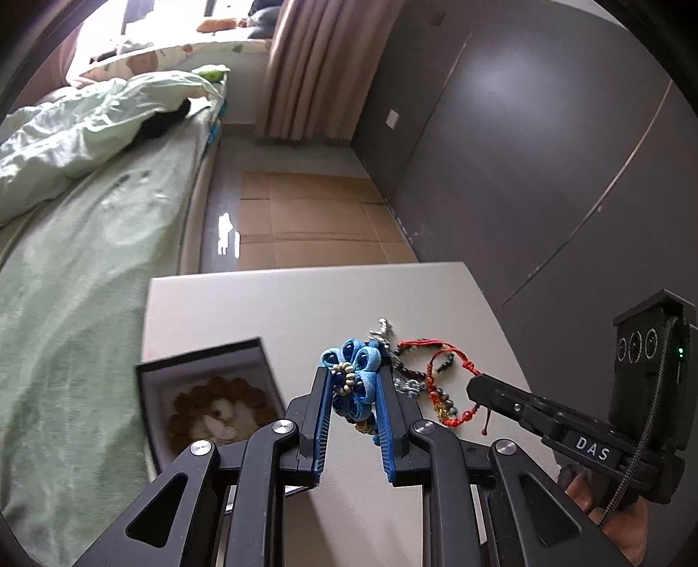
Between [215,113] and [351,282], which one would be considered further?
[215,113]

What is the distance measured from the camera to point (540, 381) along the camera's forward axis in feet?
1.859

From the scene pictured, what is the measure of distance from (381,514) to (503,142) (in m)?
0.892

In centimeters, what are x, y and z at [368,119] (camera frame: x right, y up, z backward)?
(11.0, 97.3, -139.2)

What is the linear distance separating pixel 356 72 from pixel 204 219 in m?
1.131

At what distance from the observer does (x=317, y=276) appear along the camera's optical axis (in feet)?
1.034

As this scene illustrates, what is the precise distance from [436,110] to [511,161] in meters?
0.437

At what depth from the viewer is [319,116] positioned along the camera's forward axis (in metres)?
1.375

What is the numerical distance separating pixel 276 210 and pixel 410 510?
3.530 ft

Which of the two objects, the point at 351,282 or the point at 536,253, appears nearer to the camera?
the point at 351,282

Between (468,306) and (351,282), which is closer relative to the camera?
(351,282)

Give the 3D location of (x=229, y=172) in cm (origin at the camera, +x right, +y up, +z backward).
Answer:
(-57.8, 55.2, -115.8)

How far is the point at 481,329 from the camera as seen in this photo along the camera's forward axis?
1.092 feet

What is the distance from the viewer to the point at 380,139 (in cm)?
129.1

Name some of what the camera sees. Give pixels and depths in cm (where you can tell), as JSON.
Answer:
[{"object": "blue fabric-flower bracelet", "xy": [351, 368]}, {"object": "open black jewelry box", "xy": [208, 395], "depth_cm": 18.5}, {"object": "grey wall", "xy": [547, 153], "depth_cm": 50.7}, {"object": "white table", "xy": [279, 302], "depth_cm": 27.9}, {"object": "pale green quilt", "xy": [72, 183]}]

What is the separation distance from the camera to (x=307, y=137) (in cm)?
144.1

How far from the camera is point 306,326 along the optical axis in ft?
0.890

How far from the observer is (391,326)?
0.300m
